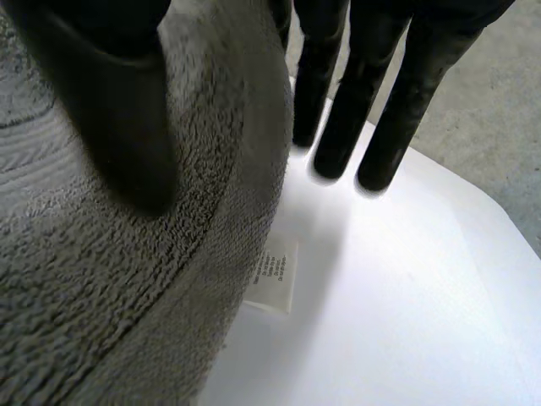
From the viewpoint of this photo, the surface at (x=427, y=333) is 0.168m away.
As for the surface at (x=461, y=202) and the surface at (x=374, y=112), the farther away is the surface at (x=374, y=112).
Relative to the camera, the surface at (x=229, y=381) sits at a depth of 0.105m.
